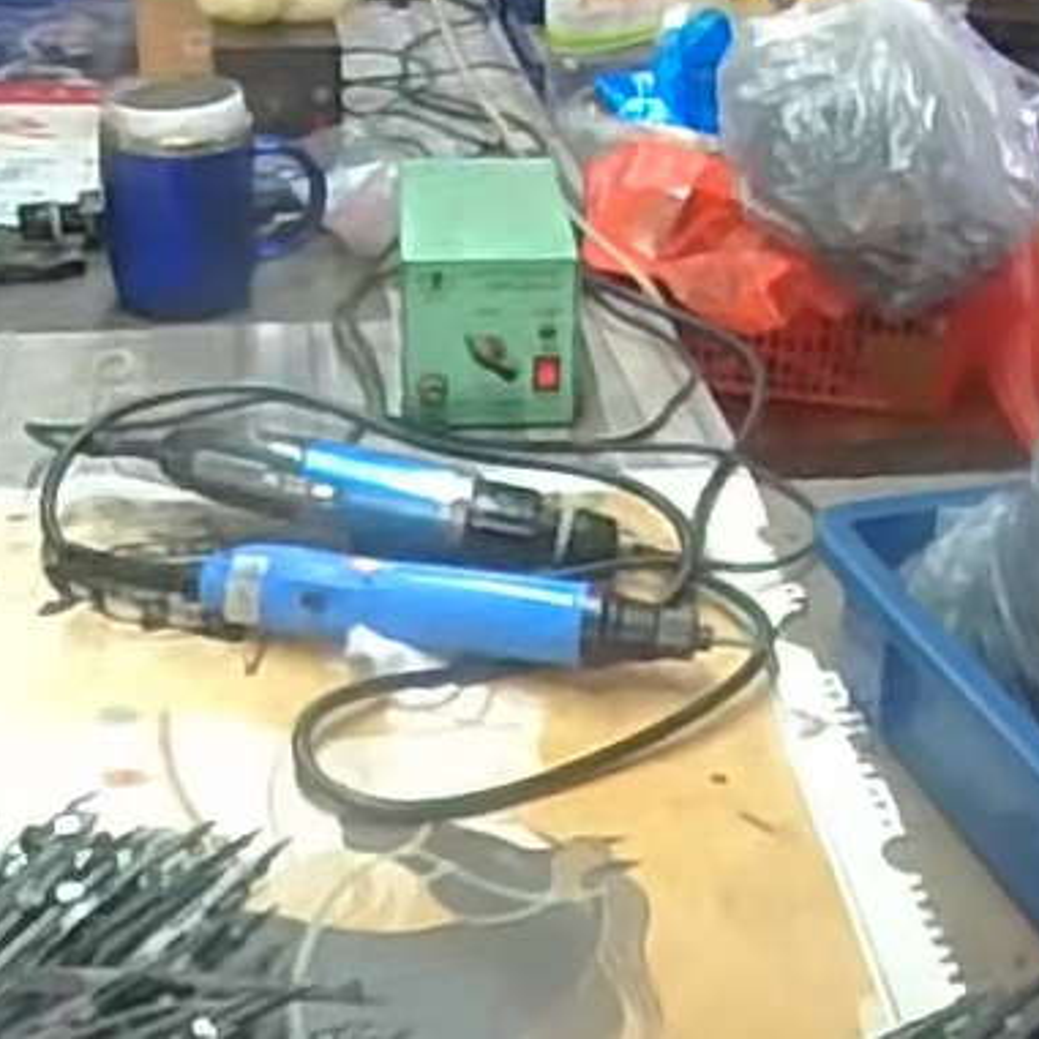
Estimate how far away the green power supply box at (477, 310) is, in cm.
89.6
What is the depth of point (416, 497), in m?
0.728
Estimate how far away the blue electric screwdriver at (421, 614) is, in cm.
67.4
